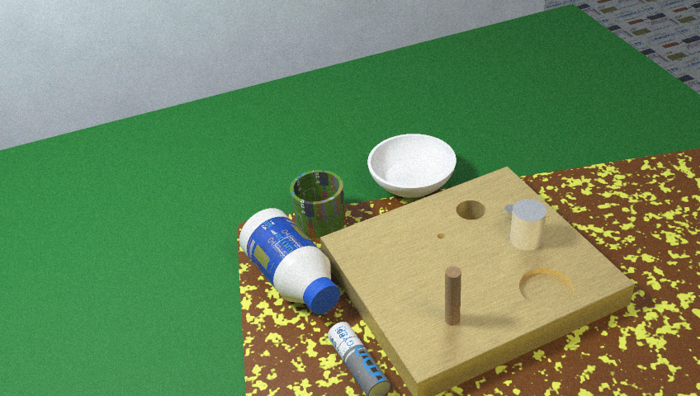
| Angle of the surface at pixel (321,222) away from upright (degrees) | 1 |
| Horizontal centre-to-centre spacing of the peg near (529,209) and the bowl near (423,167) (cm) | 15.4 |
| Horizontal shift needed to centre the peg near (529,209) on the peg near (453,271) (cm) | 11.7 |
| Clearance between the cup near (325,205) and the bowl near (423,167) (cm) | 3.7 |
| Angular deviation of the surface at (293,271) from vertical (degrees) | 47 |
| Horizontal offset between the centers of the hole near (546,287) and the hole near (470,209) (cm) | 11.5 |
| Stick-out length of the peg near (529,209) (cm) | 3.6 |
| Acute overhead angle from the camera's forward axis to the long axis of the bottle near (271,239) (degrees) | 30 |
